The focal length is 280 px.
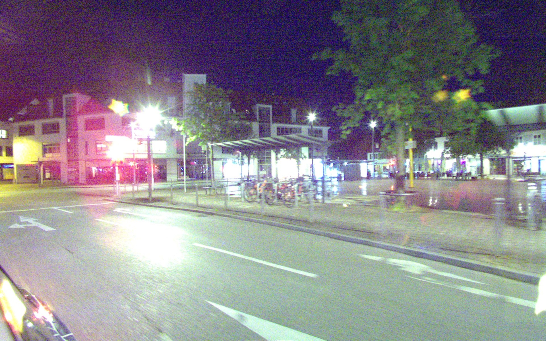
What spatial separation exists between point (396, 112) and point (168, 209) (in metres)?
9.47

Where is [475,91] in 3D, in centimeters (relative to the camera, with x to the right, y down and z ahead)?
(644, -238, 885)

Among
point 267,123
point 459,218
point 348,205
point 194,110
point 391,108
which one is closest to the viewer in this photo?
point 459,218

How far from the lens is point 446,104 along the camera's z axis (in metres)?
7.86

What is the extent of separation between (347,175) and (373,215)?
98.6 ft

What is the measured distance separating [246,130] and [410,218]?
22838 mm

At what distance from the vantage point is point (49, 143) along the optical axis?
4507 centimetres

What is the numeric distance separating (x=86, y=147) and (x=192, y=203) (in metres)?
38.5

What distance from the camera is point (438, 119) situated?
969 cm

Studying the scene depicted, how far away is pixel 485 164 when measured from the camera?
44288 mm

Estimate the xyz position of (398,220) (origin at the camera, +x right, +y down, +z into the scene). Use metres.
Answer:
(3.24, 1.23, 7.08)

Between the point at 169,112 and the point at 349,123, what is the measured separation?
40.2m

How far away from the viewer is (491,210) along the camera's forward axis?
27.4 ft

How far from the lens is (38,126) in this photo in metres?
45.8

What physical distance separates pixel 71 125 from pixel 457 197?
171ft

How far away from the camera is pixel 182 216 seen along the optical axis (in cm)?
996

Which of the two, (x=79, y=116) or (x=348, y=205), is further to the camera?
(x=79, y=116)

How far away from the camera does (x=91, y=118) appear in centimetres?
4205

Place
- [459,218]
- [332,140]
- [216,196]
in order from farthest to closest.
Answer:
1. [216,196]
2. [332,140]
3. [459,218]

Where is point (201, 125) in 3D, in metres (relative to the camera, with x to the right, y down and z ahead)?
(-3.92, -2.48, 16.52)

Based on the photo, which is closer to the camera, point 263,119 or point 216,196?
point 216,196

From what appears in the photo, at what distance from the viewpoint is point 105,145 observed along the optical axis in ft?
135

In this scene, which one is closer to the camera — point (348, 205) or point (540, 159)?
point (348, 205)
